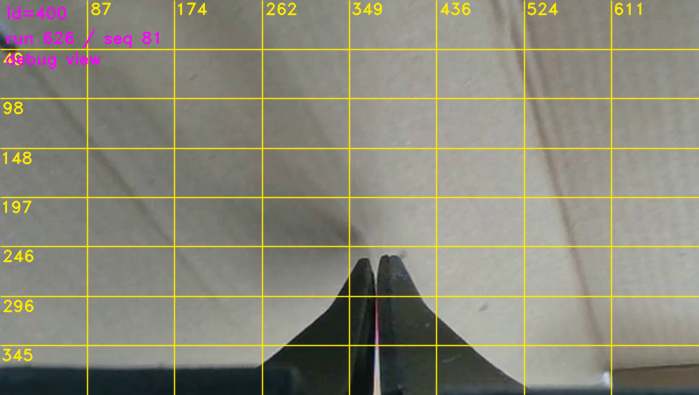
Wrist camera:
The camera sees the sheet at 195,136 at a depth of 0.133 m.
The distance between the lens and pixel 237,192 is 0.142 m.
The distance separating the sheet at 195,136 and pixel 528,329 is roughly 0.122 m.
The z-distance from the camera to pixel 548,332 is 0.196 m.
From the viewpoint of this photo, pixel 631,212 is 0.177 m away.
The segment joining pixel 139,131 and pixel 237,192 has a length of 0.026 m.
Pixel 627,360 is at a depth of 0.214 m.
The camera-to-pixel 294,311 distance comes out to 0.163 m.
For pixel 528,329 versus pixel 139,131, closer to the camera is pixel 139,131.
